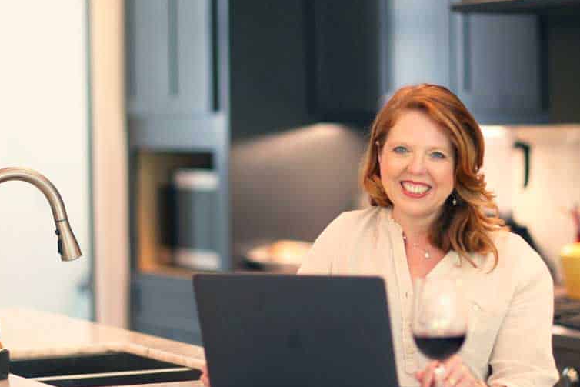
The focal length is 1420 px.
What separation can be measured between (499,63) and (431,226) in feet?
6.19

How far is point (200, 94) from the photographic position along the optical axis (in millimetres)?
5404

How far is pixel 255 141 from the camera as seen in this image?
535cm

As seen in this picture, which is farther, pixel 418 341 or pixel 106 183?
pixel 106 183

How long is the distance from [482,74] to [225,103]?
1.09m

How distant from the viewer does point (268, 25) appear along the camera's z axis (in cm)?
535

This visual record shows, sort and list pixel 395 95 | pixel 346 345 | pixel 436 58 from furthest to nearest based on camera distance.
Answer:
1. pixel 436 58
2. pixel 395 95
3. pixel 346 345

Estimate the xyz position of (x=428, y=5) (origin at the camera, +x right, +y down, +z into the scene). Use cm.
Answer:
(47, -65, 487)

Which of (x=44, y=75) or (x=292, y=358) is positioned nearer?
(x=292, y=358)

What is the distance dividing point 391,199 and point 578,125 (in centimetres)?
193

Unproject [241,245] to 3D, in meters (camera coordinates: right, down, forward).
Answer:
(-0.18, 0.20, 5.33)

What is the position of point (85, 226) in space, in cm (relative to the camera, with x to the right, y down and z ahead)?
(-91, 15, 636)

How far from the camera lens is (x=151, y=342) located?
3.37 metres

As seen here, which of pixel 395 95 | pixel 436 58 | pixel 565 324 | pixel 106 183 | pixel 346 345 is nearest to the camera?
pixel 346 345

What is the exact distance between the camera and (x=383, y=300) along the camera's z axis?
2085 millimetres

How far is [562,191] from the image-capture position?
191 inches

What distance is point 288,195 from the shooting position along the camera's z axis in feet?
17.8

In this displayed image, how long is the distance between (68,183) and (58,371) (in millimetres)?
3244

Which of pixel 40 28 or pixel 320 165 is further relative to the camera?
pixel 40 28

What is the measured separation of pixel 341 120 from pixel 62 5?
5.96 feet

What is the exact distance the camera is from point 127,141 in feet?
19.4

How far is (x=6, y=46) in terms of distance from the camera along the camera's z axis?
21.5ft

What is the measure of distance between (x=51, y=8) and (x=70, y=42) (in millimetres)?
178
